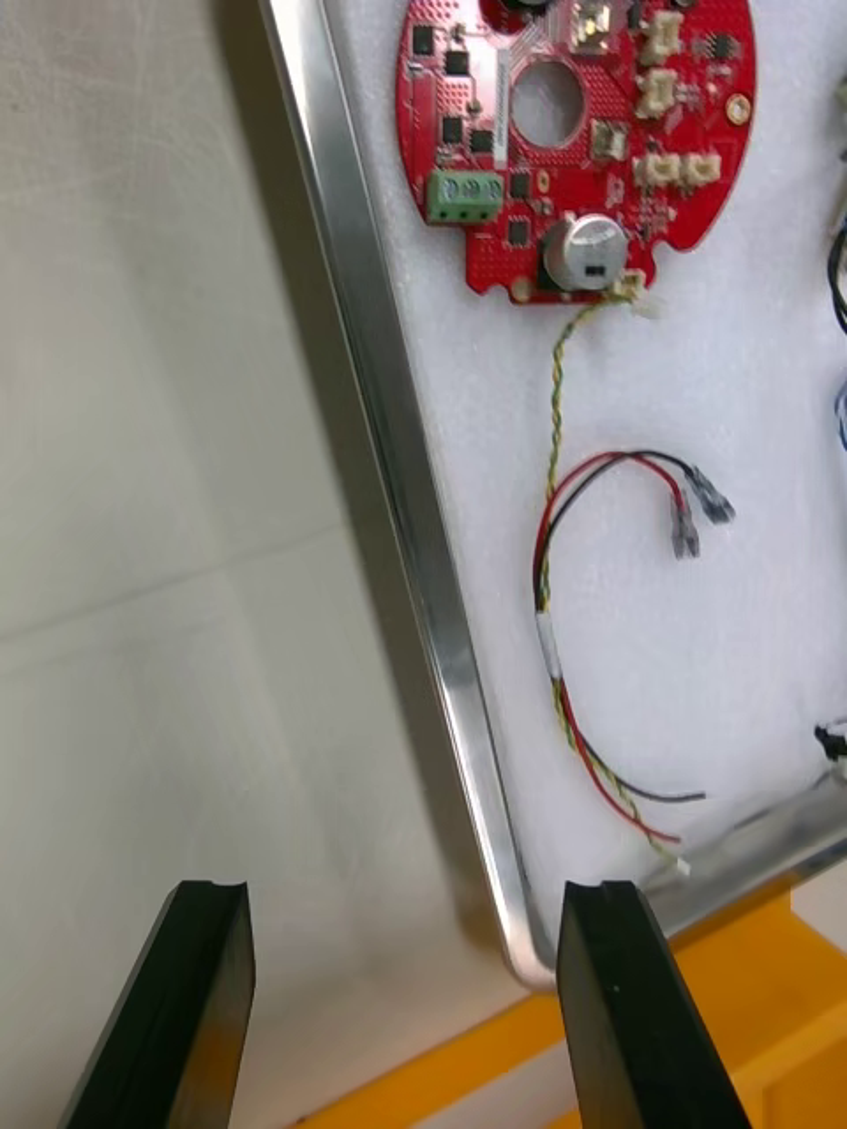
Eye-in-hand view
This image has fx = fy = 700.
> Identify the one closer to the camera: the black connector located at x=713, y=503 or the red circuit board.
red circuit board
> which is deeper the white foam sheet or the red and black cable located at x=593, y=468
white foam sheet
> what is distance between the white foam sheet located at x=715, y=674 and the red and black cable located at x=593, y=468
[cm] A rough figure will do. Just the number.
10
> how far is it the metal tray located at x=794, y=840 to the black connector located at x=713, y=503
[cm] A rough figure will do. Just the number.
15
